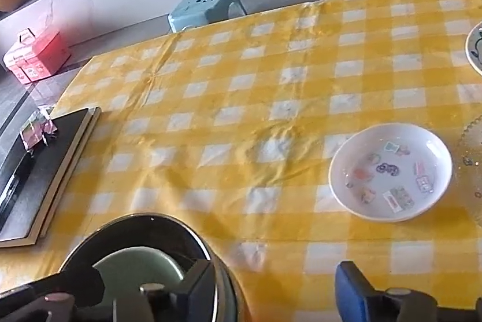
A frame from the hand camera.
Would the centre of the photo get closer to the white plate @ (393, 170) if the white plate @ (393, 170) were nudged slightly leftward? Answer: Yes.
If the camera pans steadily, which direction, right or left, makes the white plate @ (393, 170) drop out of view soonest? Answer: Left.
